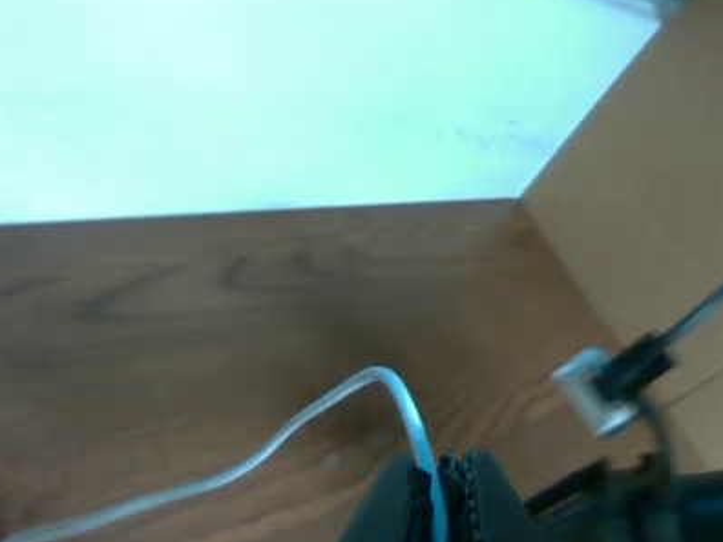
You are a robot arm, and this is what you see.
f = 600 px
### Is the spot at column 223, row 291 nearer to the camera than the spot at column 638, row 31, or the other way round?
the spot at column 223, row 291

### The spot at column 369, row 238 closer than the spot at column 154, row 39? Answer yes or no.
no

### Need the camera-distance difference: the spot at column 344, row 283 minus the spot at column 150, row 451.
20.8 centimeters

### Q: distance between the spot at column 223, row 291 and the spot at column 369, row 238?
22.1 centimeters

